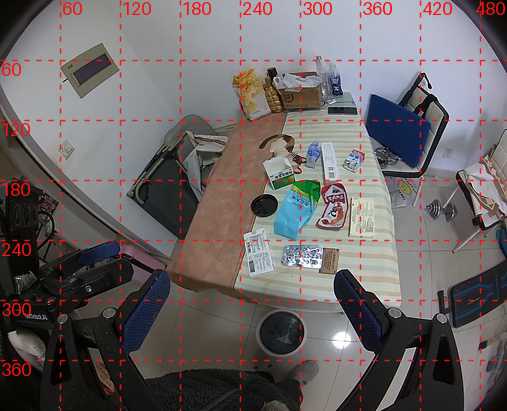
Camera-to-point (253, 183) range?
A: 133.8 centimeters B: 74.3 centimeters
B
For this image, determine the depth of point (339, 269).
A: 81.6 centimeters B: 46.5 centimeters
B
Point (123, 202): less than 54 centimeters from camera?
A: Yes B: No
B
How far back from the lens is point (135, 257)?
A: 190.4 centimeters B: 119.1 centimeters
B
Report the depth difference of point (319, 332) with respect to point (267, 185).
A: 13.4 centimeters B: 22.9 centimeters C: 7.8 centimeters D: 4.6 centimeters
B
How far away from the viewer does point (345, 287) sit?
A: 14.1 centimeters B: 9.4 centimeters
B
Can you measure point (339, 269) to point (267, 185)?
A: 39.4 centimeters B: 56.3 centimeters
A
